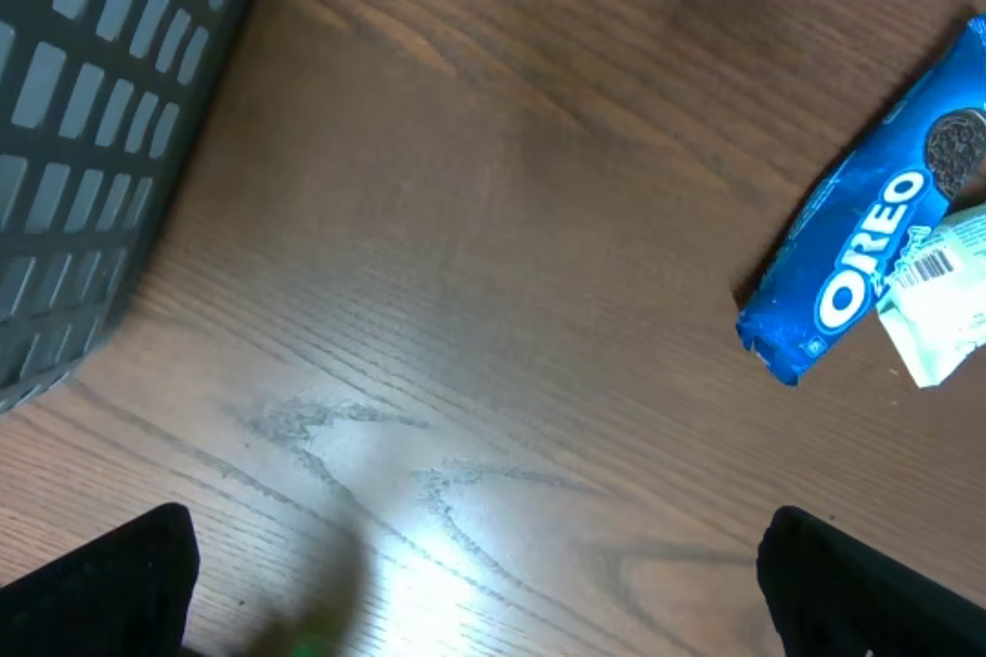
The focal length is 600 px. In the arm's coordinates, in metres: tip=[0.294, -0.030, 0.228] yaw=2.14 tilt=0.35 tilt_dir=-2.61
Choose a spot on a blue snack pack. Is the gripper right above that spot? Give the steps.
Blue snack pack: pixel (881, 199)
Spot straight below the gripper: (466, 344)
Gap right in the picture ≈ 0.205 m
Gap up in the picture ≈ 0.080 m
Picture right, in the arm's axes = (cos(yaw), sin(yaw)) = (cos(2.14), sin(2.14)) = (-0.539, 0.842)
Picture up, in the arm's axes = (-sin(yaw), cos(yaw)) = (-0.842, -0.539)
Move = gap right * picture right + gap up * picture up = 0.205 * (-0.539, 0.842) + 0.080 * (-0.842, -0.539) = (-0.178, 0.129) m
New position = tip + move = (0.294, -0.030) + (-0.178, 0.129) = (0.116, 0.099) m
Length of the move = sqrt((-0.178)^2 + 0.129^2) = 0.220 m
Lined up (within 0.02 m)? 0.220 >= 0.02, so no
